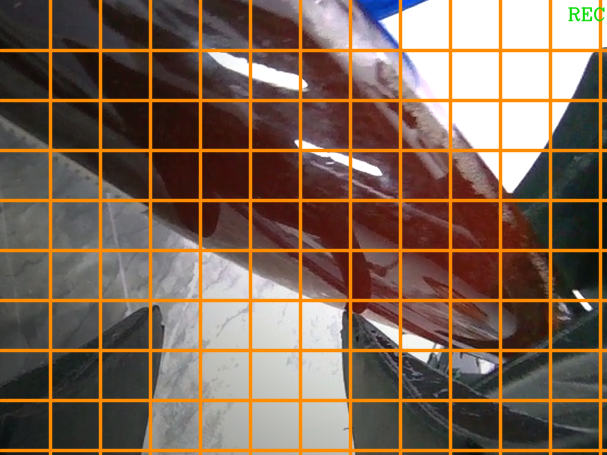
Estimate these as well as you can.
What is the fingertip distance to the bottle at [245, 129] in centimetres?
6.3 cm
